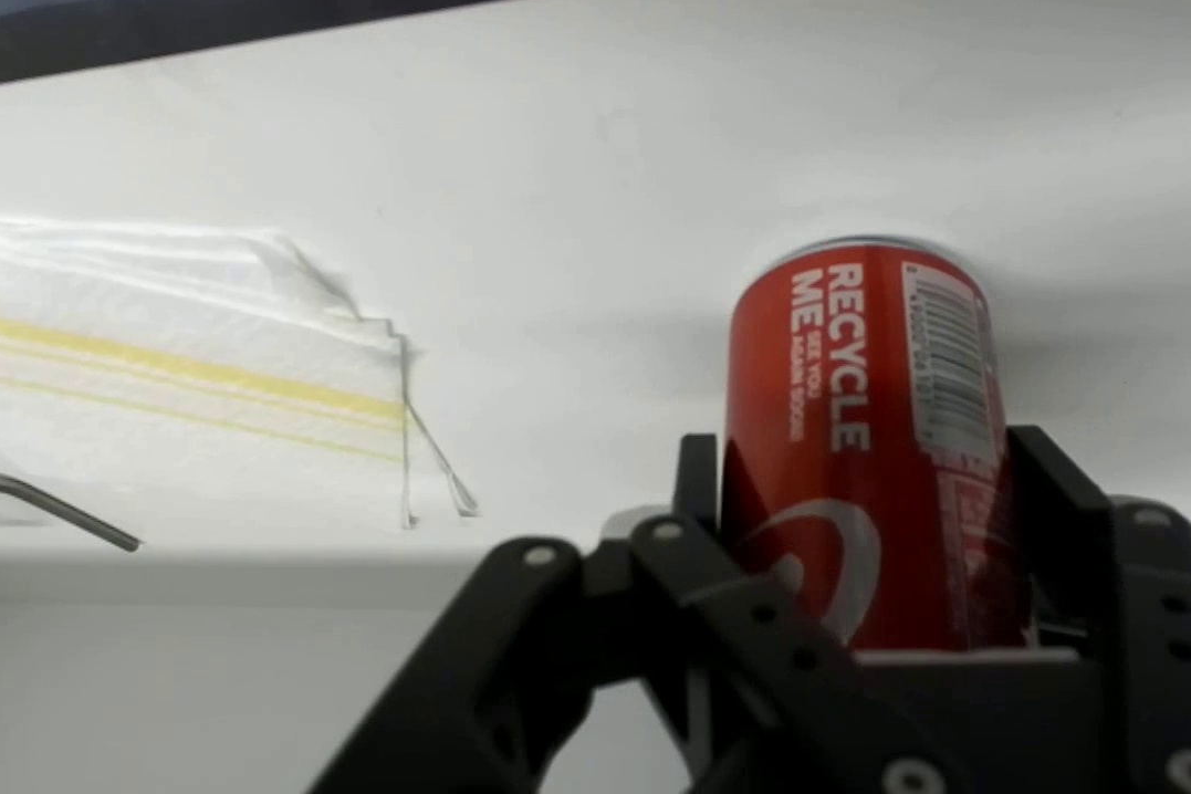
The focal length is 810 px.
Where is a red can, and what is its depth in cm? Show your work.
Position in the image: (864, 426)
Endpoints: (723, 466), (1004, 434)
Size in the image = sqrt((1004 - 723)**2 + (466 - 434)**2) = 283 px
True size ~ 5.2 cm
Depth = focal length * true size / size in the image = 810 * 5.2 / 283 = 14.9 cm
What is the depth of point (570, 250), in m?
0.175
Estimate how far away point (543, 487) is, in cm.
28.4
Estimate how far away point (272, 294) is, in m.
0.196
